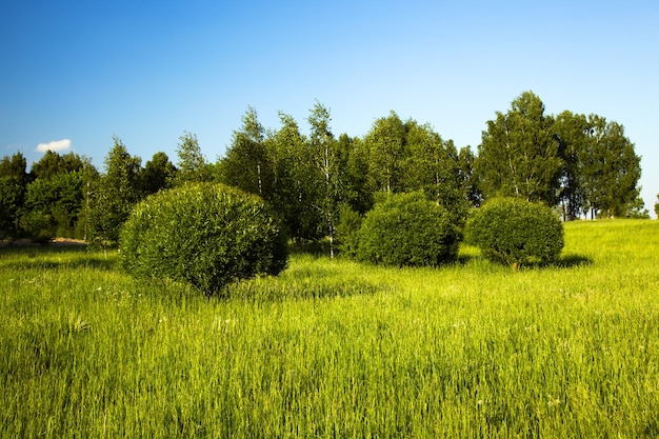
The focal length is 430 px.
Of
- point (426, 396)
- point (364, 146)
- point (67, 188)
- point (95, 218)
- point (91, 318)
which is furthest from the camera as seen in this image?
point (67, 188)

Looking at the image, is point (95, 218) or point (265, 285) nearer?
point (265, 285)

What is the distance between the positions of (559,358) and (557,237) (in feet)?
49.2

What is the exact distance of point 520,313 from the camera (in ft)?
27.3

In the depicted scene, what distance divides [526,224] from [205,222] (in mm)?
14040

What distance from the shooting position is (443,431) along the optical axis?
3.52 meters

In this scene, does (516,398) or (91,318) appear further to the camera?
(91,318)

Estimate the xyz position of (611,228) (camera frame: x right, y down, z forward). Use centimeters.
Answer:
(2392, 80, 3628)

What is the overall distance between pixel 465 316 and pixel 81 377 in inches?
250

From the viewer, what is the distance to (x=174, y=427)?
374 centimetres

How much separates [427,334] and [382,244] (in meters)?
13.6

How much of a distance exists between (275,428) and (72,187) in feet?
209

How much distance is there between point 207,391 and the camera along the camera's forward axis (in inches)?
172

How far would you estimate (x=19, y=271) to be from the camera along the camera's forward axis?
16453mm

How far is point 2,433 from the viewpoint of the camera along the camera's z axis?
3.61 meters

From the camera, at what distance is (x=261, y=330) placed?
707 cm

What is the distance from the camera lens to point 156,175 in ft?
203

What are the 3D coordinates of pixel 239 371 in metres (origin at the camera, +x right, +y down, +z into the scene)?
(-1.06, 1.79, 5.04)

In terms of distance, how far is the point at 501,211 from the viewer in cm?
1878

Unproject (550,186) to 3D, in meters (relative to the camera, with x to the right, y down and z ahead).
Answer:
(29.84, -4.41, 57.78)

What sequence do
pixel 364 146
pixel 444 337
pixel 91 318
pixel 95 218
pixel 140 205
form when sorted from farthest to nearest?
pixel 364 146, pixel 95 218, pixel 140 205, pixel 91 318, pixel 444 337

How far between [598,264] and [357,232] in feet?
37.7

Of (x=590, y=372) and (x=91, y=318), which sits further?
(x=91, y=318)
